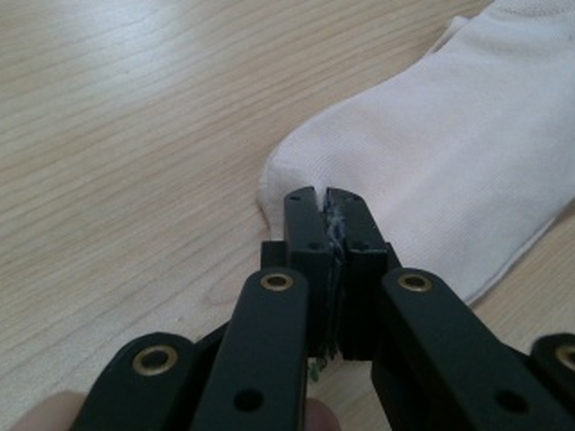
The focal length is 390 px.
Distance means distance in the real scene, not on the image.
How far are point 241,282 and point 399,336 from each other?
2.53 inches

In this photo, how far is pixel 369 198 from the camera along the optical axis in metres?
0.12

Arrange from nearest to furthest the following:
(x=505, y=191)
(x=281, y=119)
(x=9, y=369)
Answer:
(x=9, y=369), (x=505, y=191), (x=281, y=119)

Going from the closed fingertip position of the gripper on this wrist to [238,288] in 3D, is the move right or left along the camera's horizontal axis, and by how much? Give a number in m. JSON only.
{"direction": "left", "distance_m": 0.023}

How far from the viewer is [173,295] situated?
0.383ft

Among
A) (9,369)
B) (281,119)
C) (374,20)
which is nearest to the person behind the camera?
(9,369)

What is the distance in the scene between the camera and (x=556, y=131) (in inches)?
5.65

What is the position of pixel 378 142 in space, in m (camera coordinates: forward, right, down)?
(0.134, 0.031, -0.025)

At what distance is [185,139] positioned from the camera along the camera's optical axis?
144mm

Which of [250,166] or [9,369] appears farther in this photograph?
[250,166]

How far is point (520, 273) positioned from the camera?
0.13 meters

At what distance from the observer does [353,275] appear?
8.0 cm

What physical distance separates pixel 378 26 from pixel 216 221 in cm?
12.7

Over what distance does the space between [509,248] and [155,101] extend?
0.14 metres

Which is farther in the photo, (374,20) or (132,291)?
(374,20)

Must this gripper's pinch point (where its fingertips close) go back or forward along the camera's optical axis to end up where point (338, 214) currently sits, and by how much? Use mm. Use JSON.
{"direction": "back", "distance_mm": 20}

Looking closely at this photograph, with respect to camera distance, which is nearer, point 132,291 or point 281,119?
point 132,291

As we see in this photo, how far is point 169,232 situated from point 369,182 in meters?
0.07

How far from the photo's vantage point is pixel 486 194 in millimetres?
124

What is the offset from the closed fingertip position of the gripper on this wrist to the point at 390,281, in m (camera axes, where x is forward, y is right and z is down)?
(-0.039, 0.012, 0.005)

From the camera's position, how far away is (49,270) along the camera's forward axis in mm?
117

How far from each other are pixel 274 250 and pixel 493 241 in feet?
0.23

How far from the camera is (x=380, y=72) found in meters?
0.17

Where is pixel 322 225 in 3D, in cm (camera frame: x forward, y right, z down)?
(8.9, 0.8, 0.2)

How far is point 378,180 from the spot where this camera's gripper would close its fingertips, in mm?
31

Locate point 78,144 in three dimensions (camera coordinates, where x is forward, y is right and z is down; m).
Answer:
(0.139, -0.075, -0.026)
